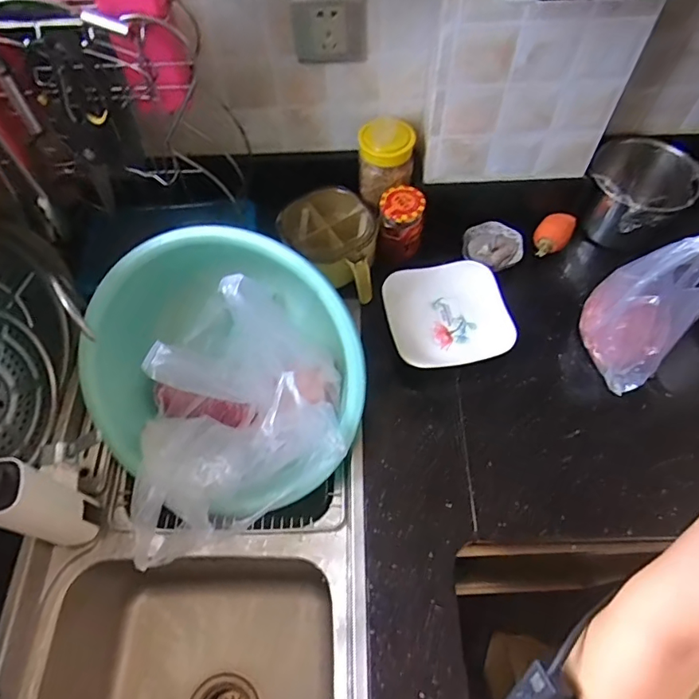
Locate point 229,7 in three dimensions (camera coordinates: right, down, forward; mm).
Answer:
(-150, -429, 641)

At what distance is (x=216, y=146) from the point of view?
2.506ft

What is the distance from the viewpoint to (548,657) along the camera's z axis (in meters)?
1.200

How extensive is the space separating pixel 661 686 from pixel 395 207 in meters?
0.603

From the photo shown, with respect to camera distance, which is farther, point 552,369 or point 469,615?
point 469,615

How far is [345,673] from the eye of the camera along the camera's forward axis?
586 mm

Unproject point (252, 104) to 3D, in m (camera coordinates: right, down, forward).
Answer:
(-0.140, -0.354, 0.739)

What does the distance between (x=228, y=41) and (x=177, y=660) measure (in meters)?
0.883

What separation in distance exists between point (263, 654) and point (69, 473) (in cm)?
41.0

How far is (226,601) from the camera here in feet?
2.617

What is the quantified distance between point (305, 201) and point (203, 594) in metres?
0.642

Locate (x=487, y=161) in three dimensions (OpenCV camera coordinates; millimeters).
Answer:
(208, -284, 770)

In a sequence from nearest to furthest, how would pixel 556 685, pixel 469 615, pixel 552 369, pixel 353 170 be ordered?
pixel 556 685 → pixel 552 369 → pixel 353 170 → pixel 469 615

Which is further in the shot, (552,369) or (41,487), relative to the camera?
(552,369)

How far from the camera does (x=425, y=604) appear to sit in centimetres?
58.3

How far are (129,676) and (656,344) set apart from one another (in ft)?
2.840

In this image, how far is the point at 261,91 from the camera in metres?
0.724

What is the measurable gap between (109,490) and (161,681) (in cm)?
30.9

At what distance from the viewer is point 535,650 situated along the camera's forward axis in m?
1.201

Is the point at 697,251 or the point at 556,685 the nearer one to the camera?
the point at 556,685

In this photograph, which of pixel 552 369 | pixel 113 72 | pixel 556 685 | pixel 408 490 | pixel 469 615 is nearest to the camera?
pixel 556 685

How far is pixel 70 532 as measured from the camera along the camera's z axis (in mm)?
611

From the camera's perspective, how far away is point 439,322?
2.493 ft
